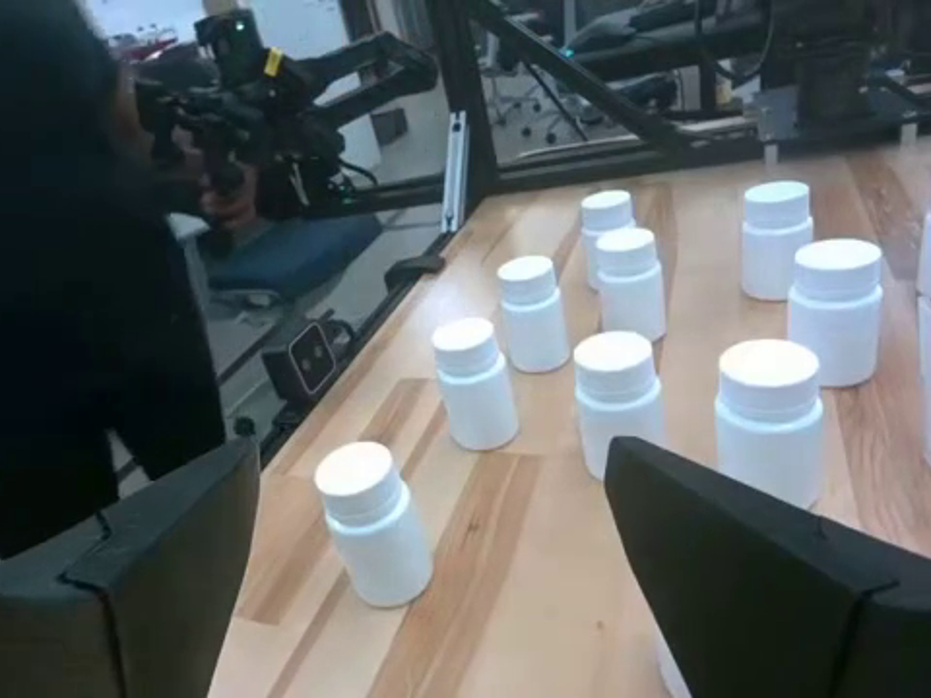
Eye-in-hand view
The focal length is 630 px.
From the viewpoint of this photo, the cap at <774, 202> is 15.2 inches away.
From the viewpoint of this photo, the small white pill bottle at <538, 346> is 16.3 inches away.
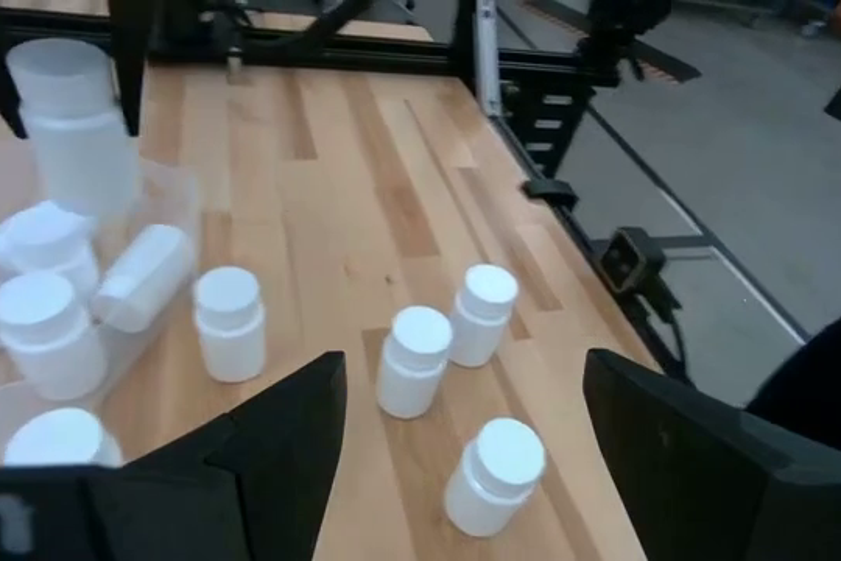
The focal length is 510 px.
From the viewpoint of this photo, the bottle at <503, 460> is 9.7 inches away.
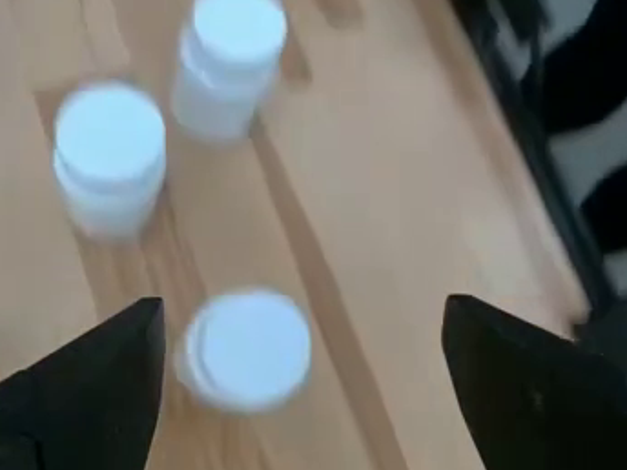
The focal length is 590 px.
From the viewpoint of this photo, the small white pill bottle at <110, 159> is 7.6 inches away.
